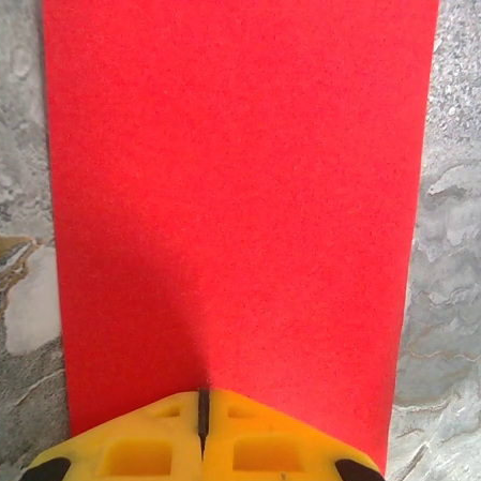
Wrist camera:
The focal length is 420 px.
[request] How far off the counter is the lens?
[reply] 0.070 m.
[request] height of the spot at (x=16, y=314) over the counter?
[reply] 0.000 m.
